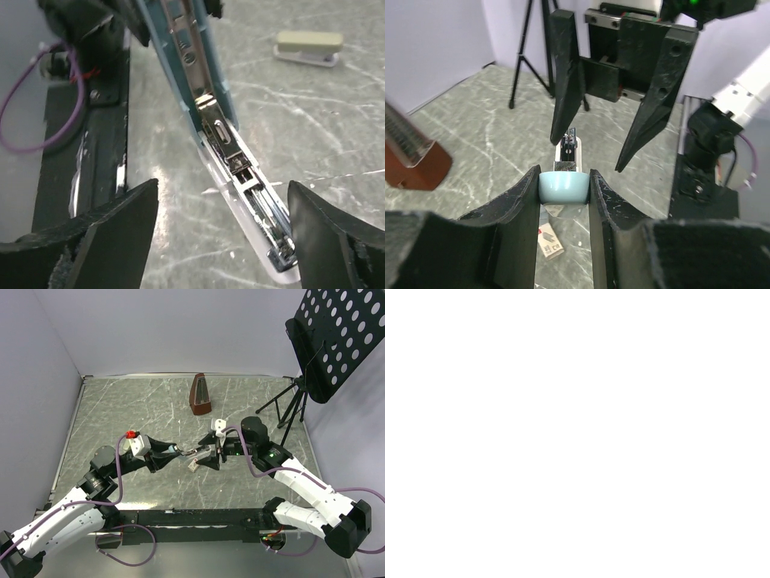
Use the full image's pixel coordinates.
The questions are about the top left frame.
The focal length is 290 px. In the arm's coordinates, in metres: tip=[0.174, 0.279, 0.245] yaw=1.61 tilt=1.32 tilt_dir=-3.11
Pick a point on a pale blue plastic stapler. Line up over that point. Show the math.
Pale blue plastic stapler: at (201, 96)
Spot straight below the gripper: (226, 249)
Offset right in the picture ≈ -0.013 m
Offset up in the picture ≈ 0.054 m
Picture right, in the arm's axes = (cos(yaw), sin(yaw)) = (cos(1.61), sin(1.61)) = (-0.039, 0.999)
Picture up, in the arm's axes = (-sin(yaw), cos(yaw)) = (-0.999, -0.039)
Move = offset right × picture right + offset up × picture up = -0.013 × (-0.039, 0.999) + 0.054 × (-0.999, -0.039) = (-0.053, -0.015) m
New position = tip + move = (0.174, 0.279) + (-0.053, -0.015) = (0.121, 0.264) m
Length of the move = √((-0.053)² + (-0.015)²) = 0.055 m
Lined up before the move (within 0.02 m)? 0.055 ≥ 0.02, so no
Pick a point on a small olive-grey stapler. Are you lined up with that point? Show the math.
Small olive-grey stapler: at (308, 47)
Spot straight below the gripper: (226, 249)
Offset right in the picture ≈ 0.126 m
Offset up in the picture ≈ 0.298 m
Picture right, in the arm's axes = (cos(yaw), sin(yaw)) = (cos(1.61), sin(1.61)) = (-0.039, 0.999)
Picture up, in the arm's axes = (-sin(yaw), cos(yaw)) = (-0.999, -0.039)
Move = offset right × picture right + offset up × picture up = 0.126 × (-0.039, 0.999) + 0.298 × (-0.999, -0.039) = (-0.303, 0.114) m
New position = tip + move = (0.174, 0.279) + (-0.303, 0.114) = (-0.129, 0.393) m
Length of the move = √((-0.303)² + 0.114²) = 0.324 m
Lined up (within 0.02 m)? 0.324 ≥ 0.02, so no
